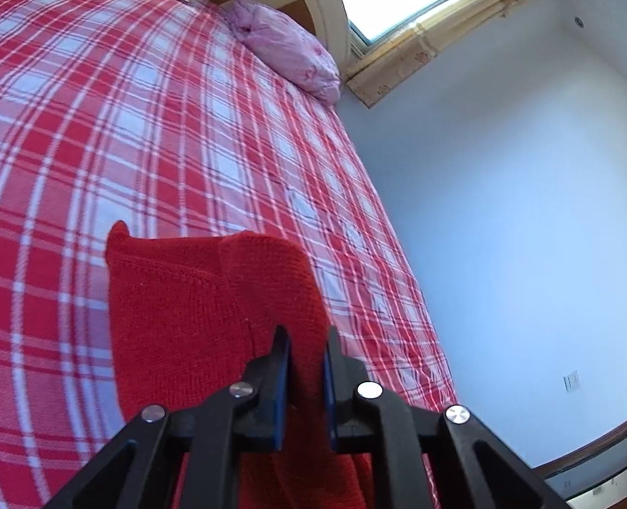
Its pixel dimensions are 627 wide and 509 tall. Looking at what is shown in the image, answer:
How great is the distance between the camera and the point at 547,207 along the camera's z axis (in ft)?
4.082

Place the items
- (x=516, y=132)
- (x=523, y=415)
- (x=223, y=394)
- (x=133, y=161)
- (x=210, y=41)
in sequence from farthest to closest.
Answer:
(x=516, y=132) > (x=523, y=415) > (x=210, y=41) > (x=133, y=161) > (x=223, y=394)

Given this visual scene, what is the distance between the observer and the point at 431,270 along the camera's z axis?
1.619 m

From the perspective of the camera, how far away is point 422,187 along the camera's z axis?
177.7cm

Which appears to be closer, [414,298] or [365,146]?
[414,298]

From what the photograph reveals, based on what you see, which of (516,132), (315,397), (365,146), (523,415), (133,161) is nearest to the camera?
(315,397)

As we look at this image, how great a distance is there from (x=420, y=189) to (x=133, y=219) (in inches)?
71.77

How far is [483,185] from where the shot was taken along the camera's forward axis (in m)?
1.517

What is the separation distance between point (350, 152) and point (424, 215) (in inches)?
35.38

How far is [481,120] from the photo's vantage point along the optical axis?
1.577 meters

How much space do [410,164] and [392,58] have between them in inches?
29.82

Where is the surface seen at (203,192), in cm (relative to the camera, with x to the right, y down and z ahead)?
(-13.7, -7.8, 33.7)

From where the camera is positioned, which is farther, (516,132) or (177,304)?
(516,132)

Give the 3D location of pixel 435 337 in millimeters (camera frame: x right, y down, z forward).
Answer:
(360, 240, 766)

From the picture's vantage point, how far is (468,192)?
1.574 m

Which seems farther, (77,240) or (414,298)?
(414,298)

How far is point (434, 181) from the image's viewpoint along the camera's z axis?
5.677 feet

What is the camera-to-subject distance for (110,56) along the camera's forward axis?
295 millimetres

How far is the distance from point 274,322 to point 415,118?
2.212m

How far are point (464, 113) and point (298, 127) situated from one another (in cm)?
159.0

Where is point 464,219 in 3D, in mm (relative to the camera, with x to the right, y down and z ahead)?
(908, -216, 1560)

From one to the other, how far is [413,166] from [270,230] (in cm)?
172.9

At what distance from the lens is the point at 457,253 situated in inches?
60.82
